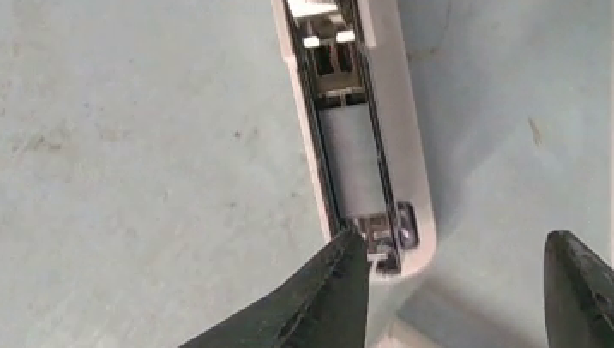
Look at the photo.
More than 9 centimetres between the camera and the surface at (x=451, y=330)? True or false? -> true
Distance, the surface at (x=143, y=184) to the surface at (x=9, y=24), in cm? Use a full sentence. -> As the crow flies, the surface at (x=143, y=184) to the surface at (x=9, y=24) is 5.3 centimetres.
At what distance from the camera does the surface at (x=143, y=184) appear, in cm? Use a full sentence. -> The surface at (x=143, y=184) has a depth from the camera of 21.5 centimetres.
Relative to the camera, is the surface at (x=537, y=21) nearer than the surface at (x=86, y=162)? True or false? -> true
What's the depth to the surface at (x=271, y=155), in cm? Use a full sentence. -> The surface at (x=271, y=155) sits 20.5 centimetres from the camera.
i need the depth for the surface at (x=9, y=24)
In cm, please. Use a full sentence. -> The z-distance from the camera to the surface at (x=9, y=24) is 21.1 centimetres.
